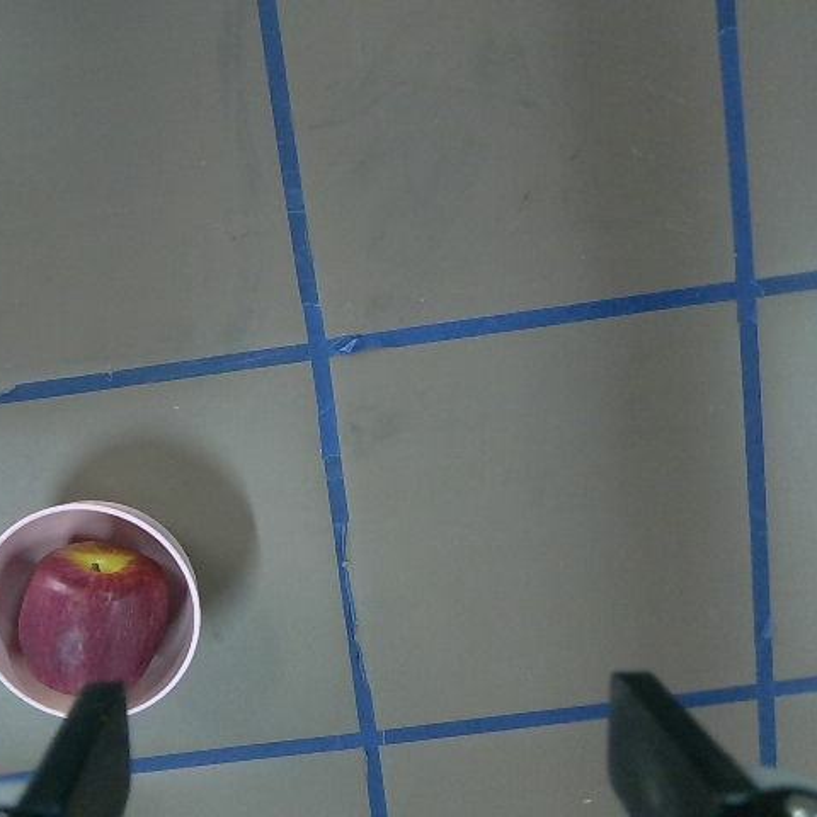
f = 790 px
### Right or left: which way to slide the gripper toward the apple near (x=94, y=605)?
Left.

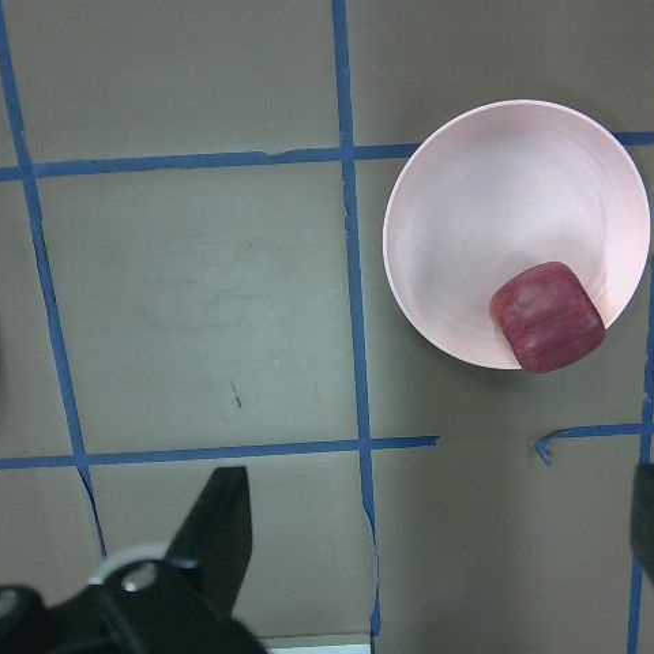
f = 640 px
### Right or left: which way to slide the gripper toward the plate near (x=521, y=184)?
Right.

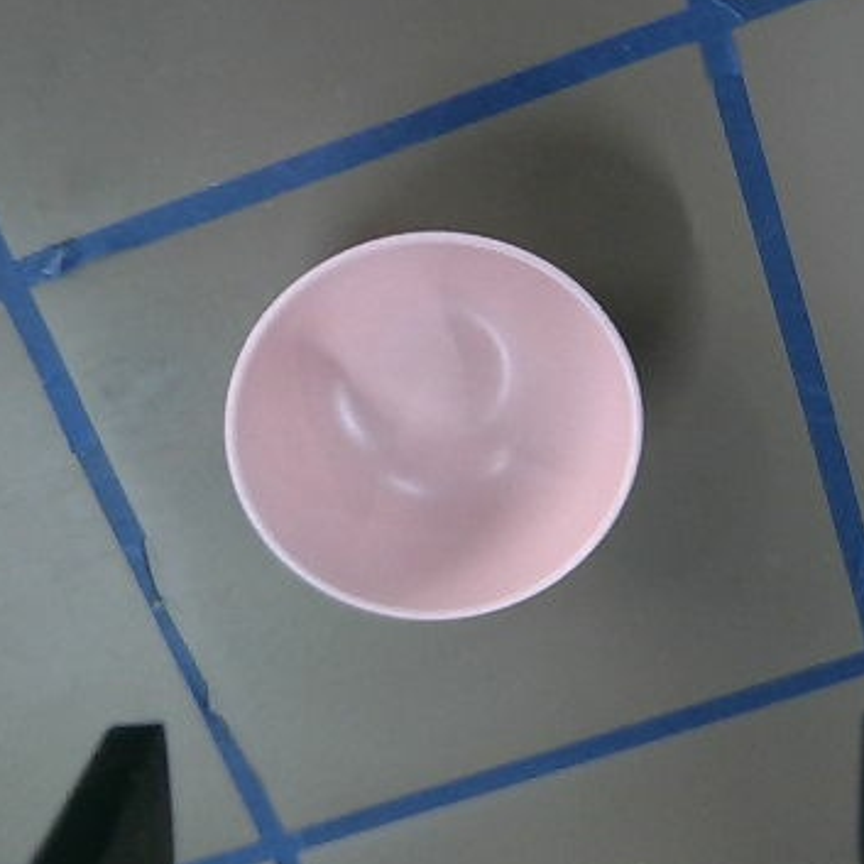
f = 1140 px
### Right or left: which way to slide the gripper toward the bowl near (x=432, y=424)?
Left.

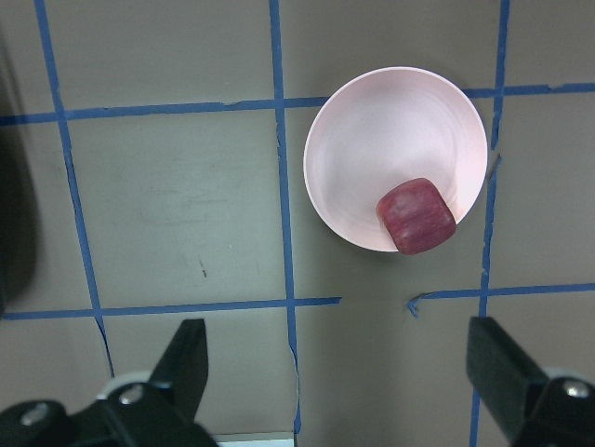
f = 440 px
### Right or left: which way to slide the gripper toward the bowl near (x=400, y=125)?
Right.

